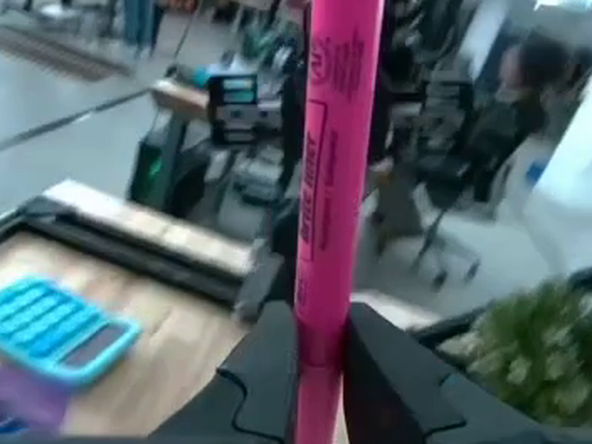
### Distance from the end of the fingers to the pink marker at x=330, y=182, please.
1.4 inches in a straight line.

